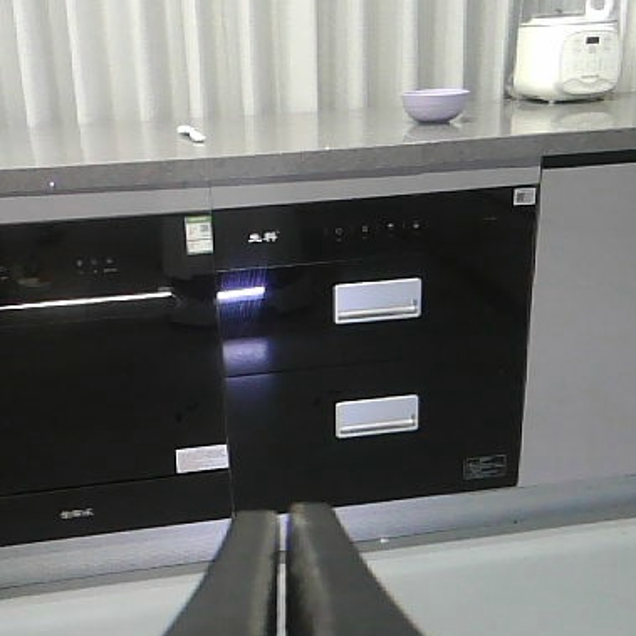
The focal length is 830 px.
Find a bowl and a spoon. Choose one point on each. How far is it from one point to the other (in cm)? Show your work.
Bowl: pixel (437, 103), depth: about 157.4 cm
Spoon: pixel (192, 135), depth: about 159.3 cm
Gap in the image plane: about 46.7 cm
Depth gap = 159.3 - 157.4 = 1.9 cm
Straight-line distance = sqrt(gap in the image plane^2 + depth gap^2) = sqrt(46.7^2 + 1.9^2) = 46.7 cm
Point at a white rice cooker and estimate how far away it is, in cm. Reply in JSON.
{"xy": [569, 57], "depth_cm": 180.6}
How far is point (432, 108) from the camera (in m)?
1.584
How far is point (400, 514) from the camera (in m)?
1.702
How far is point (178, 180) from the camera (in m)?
1.370
